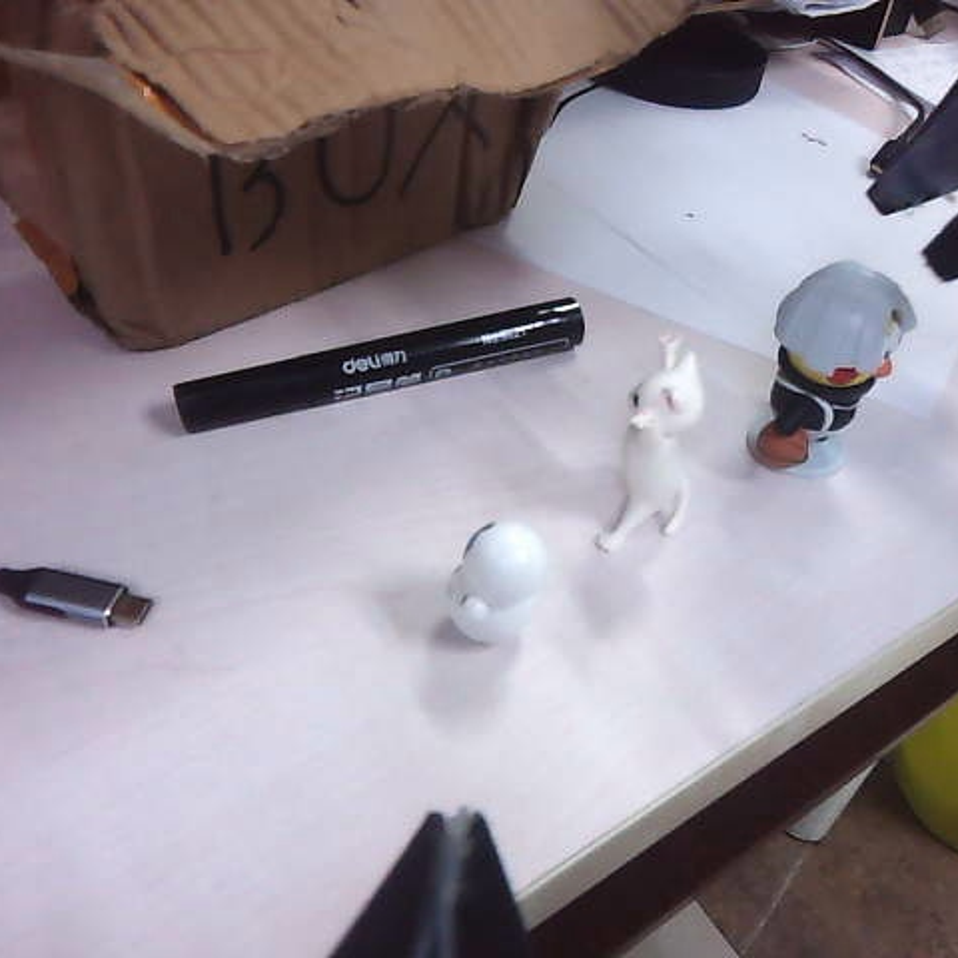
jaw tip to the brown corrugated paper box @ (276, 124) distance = 6.1 inches.
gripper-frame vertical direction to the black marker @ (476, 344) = Down.
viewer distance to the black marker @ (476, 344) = 12.2 inches.
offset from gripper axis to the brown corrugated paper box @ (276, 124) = Left by 1.9 inches, up by 2.1 inches.
